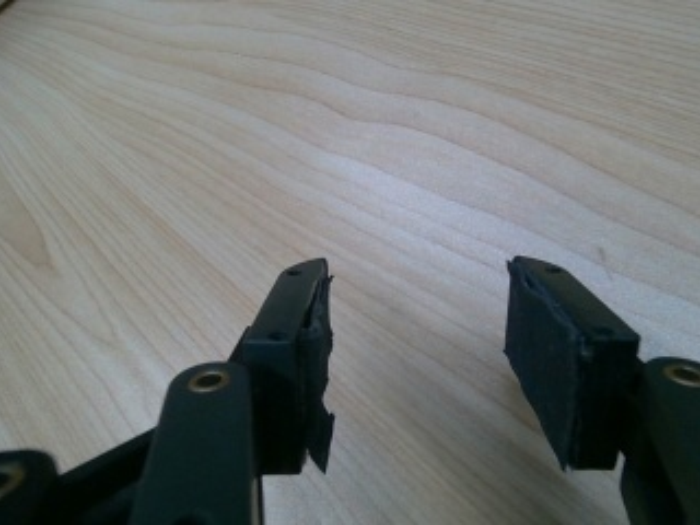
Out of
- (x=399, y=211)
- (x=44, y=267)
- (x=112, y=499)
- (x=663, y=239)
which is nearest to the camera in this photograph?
(x=112, y=499)

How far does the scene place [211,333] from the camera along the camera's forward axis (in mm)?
144

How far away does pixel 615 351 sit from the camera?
0.07m

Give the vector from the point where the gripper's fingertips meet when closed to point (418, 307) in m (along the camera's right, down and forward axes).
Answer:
(0.003, 0.006, 0.017)

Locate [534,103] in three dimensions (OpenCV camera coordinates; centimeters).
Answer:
(6.0, -5.1, 14.9)

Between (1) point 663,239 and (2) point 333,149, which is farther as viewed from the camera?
(2) point 333,149

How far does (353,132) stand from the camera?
166 mm

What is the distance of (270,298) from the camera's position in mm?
84

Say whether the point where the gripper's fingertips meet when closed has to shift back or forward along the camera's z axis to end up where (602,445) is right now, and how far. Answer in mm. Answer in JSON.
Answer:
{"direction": "back", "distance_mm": 42}

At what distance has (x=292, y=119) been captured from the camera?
178 millimetres

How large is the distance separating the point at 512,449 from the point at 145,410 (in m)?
0.10

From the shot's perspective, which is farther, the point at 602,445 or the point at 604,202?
the point at 604,202

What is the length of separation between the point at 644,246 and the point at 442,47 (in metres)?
0.10

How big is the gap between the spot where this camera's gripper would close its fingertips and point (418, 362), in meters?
0.02

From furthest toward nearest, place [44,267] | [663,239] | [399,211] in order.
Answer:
1. [44,267]
2. [399,211]
3. [663,239]

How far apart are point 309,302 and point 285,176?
9.3 cm

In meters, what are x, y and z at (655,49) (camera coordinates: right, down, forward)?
(0.098, -0.069, 0.145)

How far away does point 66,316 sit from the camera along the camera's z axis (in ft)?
0.54

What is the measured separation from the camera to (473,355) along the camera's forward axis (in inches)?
4.63

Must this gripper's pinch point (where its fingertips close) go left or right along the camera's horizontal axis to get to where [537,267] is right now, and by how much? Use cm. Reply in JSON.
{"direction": "right", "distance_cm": 2.0}

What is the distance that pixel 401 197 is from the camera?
147 mm

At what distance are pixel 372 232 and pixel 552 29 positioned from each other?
0.10 meters

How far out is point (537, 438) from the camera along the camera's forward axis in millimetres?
105

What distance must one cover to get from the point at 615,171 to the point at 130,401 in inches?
6.05

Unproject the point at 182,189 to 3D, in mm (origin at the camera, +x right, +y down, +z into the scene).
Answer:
(-61, -27, 177)

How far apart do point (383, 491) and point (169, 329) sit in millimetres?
81

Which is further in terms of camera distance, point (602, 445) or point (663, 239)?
point (663, 239)
